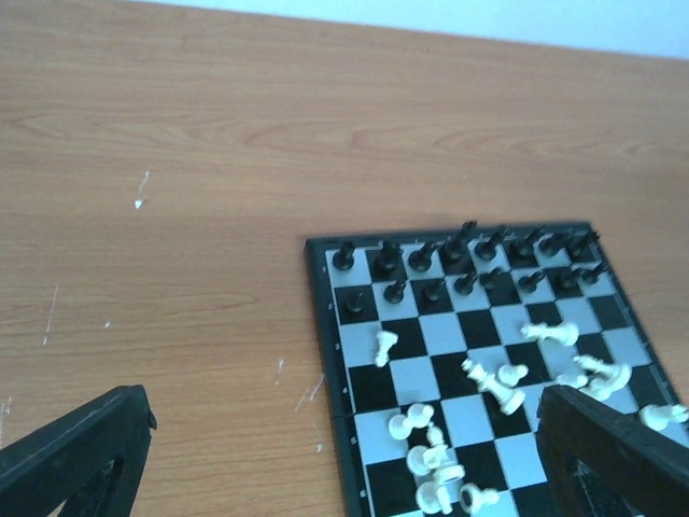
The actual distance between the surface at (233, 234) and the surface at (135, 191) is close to 94mm.
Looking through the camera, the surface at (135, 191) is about 361mm away.
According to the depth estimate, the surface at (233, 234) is 357mm from the camera.
